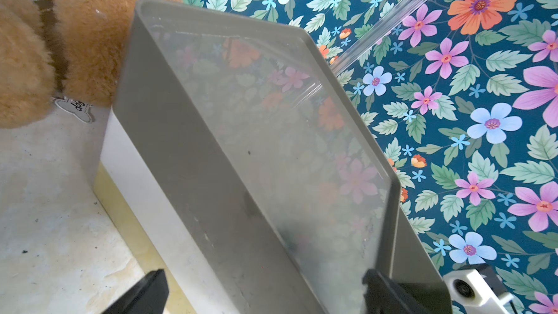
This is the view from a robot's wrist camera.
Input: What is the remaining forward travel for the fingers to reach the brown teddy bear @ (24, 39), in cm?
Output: 11.1 cm
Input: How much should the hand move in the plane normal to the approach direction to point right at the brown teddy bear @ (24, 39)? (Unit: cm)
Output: left: 17.8 cm, then up: 9.4 cm
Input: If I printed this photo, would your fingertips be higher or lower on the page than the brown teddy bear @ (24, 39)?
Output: lower
